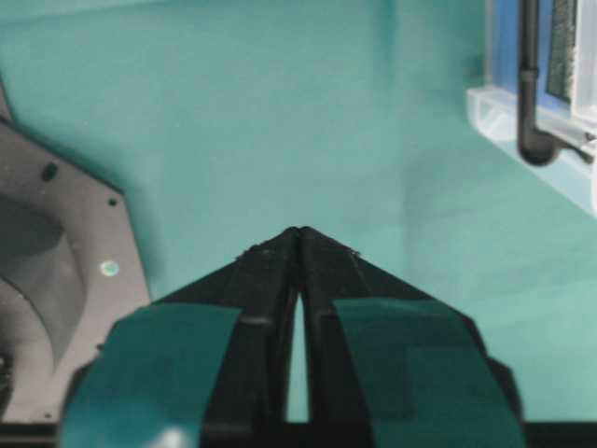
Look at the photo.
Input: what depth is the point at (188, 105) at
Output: Around 37.7 cm
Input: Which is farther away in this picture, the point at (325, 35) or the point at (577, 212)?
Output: The point at (577, 212)
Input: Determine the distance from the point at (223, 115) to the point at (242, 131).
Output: Around 1.6 cm
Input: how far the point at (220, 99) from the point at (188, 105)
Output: Around 2.1 cm
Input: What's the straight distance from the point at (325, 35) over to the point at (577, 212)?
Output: Around 23.8 cm
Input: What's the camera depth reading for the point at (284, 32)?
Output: Around 36.7 cm
